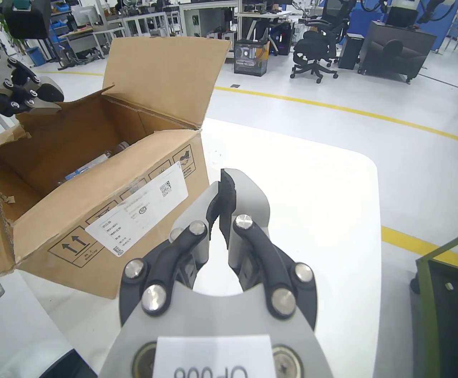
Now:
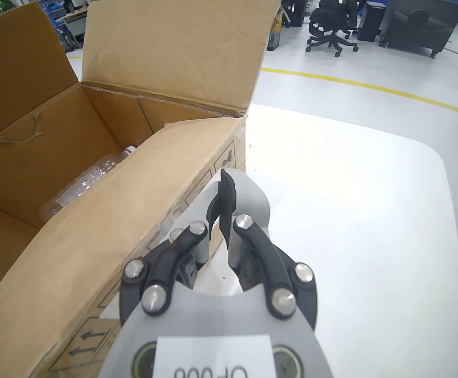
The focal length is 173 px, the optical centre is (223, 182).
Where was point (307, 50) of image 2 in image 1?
[292, 76]
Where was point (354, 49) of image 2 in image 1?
[334, 76]
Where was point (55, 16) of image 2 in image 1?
[57, 33]
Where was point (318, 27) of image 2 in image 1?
[302, 56]
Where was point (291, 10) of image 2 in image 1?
[279, 40]
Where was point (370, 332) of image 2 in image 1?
hidden
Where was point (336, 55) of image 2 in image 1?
[317, 81]
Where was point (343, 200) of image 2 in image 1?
[286, 196]
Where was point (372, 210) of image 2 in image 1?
[308, 204]
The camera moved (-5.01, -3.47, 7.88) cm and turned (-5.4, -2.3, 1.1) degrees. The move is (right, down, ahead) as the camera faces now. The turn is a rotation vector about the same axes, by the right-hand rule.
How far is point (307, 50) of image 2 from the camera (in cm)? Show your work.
Match in image 1: (292, 76)
Lens distortion: too large to triangulate
Depth by eye: about 208.8 cm
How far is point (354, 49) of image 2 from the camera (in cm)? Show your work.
Match in image 1: (334, 76)
Lens distortion: too large to triangulate
Depth by eye: about 201.2 cm
